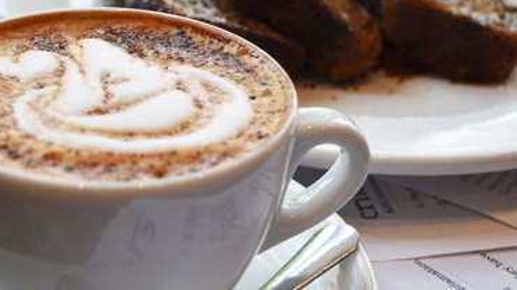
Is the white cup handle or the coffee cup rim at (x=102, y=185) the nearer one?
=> the coffee cup rim
